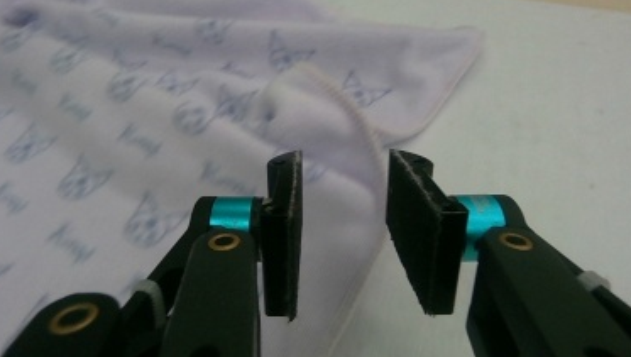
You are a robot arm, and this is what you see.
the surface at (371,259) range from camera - 14 cm
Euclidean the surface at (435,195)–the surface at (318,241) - 7 cm
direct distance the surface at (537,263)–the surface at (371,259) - 8 cm
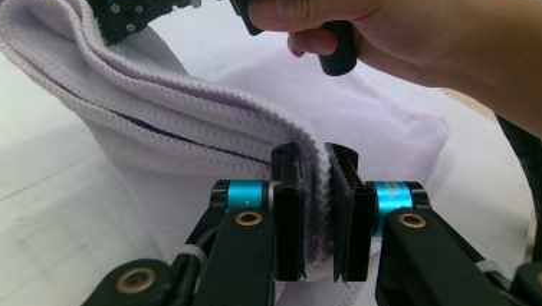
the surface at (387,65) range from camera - 18 cm
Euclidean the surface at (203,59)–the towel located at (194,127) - 22 cm
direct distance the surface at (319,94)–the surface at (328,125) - 4 cm
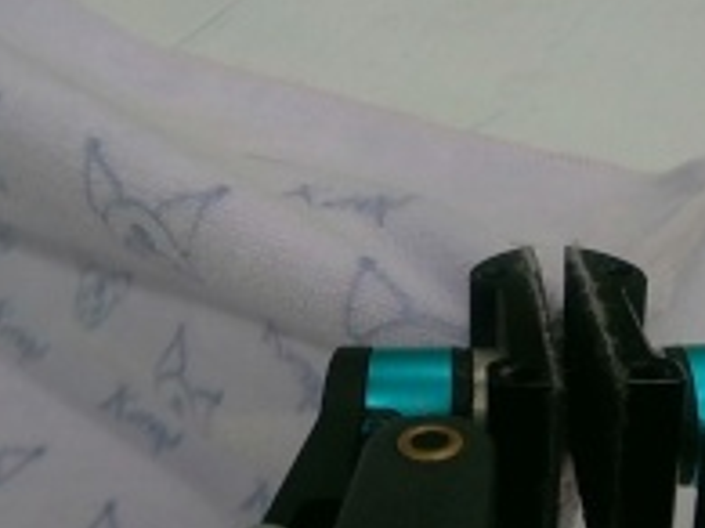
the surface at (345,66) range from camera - 29 cm
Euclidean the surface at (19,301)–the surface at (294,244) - 9 cm
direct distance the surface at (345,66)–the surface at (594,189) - 11 cm
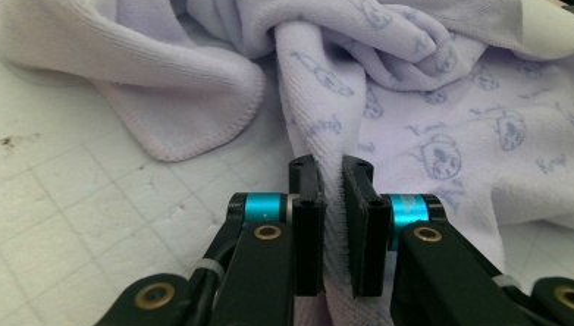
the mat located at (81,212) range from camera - 12 cm
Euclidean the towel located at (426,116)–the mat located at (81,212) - 18 cm
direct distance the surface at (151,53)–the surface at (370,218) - 10 cm
